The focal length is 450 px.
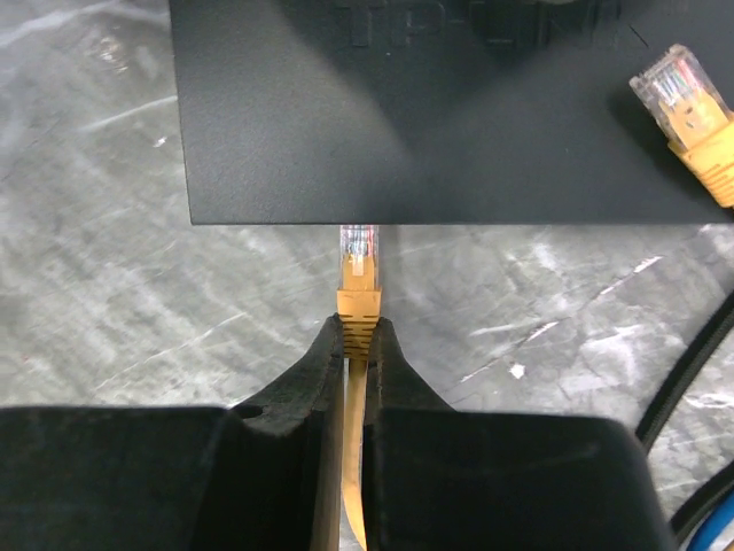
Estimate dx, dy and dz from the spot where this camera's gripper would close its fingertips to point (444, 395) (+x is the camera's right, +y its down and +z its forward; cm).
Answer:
(3.0, 2.6, 1.6)

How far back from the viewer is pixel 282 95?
0.108m

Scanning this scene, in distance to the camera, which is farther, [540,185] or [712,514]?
[712,514]

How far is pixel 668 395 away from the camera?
0.163 metres

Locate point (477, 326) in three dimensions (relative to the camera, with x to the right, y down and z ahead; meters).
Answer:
(0.036, 0.019, 0.158)

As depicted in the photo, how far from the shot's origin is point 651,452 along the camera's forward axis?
17.3 centimetres

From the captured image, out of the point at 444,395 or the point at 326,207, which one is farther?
the point at 444,395

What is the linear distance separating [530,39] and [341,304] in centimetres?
8.5

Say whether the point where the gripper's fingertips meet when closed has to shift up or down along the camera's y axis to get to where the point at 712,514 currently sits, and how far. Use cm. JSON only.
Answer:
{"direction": "down", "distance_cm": 7.6}

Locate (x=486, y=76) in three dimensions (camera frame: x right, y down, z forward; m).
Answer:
(0.027, -0.047, 0.107)

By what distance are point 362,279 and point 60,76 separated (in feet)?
0.360

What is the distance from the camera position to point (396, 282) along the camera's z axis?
0.153 metres

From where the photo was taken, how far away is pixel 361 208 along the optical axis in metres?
0.116

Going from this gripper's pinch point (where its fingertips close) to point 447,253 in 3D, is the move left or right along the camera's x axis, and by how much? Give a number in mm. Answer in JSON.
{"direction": "right", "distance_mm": 29}

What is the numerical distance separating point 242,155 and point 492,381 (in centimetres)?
11.4

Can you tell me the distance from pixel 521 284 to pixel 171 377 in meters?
0.128

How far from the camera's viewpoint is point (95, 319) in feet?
0.511

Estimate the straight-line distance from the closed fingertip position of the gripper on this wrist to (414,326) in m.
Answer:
0.021

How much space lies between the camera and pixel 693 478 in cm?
17.6

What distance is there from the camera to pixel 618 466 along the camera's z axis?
31mm

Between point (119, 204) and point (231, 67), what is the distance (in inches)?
2.65

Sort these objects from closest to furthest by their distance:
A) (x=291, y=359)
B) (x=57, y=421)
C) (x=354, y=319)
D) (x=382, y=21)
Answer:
(x=57, y=421), (x=382, y=21), (x=354, y=319), (x=291, y=359)

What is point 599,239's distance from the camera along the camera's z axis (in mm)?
149

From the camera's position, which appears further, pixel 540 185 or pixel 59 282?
pixel 59 282

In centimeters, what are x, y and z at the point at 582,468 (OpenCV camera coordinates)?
(1.4, 1.4, 3.1)

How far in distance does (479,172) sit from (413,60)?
31mm

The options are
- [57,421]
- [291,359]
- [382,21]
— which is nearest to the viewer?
[57,421]
